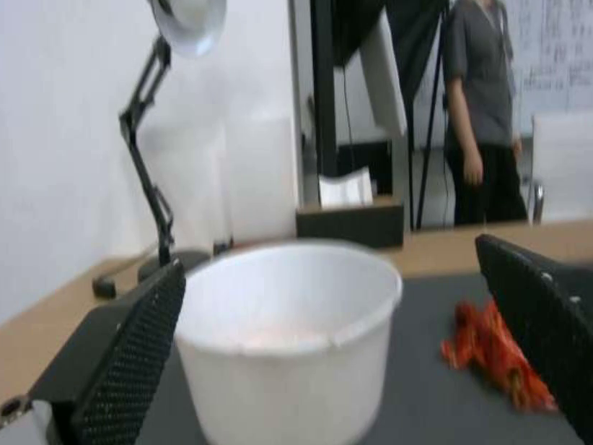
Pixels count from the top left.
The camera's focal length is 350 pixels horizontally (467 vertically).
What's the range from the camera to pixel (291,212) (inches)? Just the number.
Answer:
33.5
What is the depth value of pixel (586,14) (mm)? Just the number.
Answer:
2233
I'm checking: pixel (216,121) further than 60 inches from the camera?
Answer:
no
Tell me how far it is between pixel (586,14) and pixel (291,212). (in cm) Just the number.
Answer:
252.2
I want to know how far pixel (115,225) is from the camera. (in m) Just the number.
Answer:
0.883
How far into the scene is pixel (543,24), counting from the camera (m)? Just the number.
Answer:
2.271
